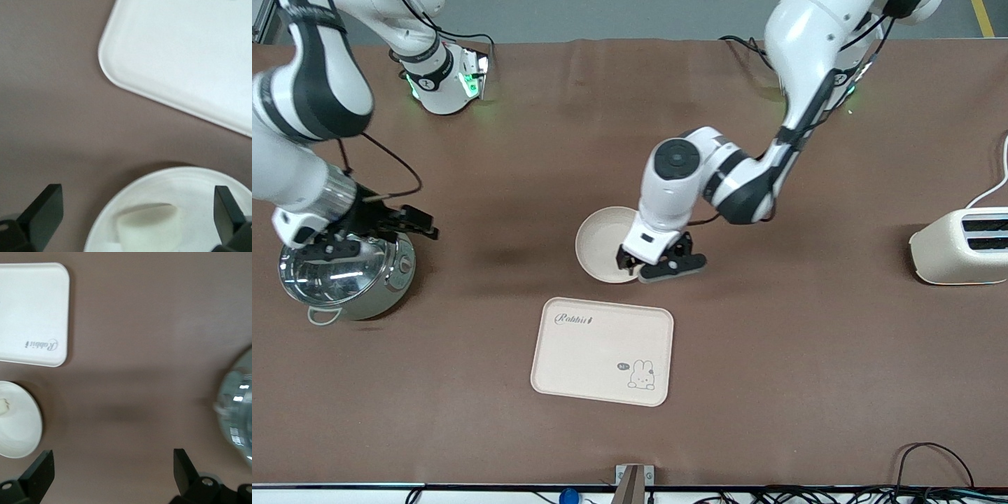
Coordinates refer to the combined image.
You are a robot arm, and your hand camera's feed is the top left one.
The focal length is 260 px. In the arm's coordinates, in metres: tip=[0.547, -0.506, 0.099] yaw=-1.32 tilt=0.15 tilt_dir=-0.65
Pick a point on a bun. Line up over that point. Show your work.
Bun: pixel (146, 228)
Where the gripper would land: (133, 164)
Offset right in the image ≈ 0.011 m
Offset up in the image ≈ -0.054 m
Image right, in the arm's axes = (cos(yaw), sin(yaw)) = (cos(-1.32), sin(-1.32)) = (0.248, -0.969)
Image up, in the arm's axes = (-sin(yaw), cos(yaw)) = (0.969, 0.248)
Move = offset right × image right + offset up × image up = 0.011 × (0.248, -0.969) + (-0.054) × (0.969, 0.248) = (-0.050, -0.024) m
Goal = tip + move = (0.547, -0.506) + (-0.050, -0.024) = (0.497, -0.530) m
Distance to move = √((-0.050)² + (-0.024)²) = 0.055 m
Lined up before the move (within 0.02 m)? 0.055 ≥ 0.02, so no
